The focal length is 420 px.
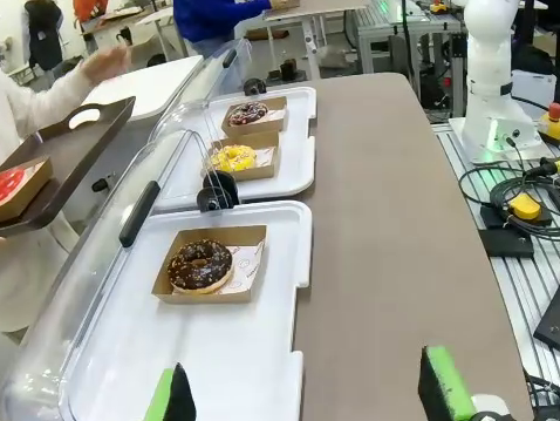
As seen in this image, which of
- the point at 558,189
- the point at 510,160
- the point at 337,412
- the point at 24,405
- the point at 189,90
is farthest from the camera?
the point at 510,160

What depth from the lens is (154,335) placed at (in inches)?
20.50

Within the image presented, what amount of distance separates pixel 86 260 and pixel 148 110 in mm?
1003

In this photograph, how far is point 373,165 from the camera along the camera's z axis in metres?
0.747

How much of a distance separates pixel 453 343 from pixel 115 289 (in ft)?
1.575

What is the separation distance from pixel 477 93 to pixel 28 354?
99.9 centimetres

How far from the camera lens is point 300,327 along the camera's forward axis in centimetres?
49.8

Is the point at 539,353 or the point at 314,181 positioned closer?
the point at 539,353

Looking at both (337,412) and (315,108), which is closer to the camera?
(337,412)

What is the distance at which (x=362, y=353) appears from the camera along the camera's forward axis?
1.489ft

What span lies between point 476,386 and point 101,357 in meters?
0.462

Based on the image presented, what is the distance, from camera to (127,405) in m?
0.441

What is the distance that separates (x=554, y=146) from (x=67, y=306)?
1121 mm

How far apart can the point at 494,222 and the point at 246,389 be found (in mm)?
591

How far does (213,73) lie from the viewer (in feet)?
2.382

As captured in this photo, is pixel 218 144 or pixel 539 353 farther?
pixel 218 144

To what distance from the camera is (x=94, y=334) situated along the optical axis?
0.538 meters

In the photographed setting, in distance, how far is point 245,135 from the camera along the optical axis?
881mm

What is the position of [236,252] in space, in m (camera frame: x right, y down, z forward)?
(-0.064, 0.061, 0.617)

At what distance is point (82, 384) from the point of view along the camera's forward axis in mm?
472

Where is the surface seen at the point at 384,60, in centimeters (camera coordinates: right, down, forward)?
(96.2, -138.4, 366.9)

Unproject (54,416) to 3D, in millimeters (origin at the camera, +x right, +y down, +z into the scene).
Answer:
(-169, 152, 260)

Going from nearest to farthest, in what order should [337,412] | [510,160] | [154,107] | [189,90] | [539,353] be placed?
[337,412]
[539,353]
[189,90]
[510,160]
[154,107]
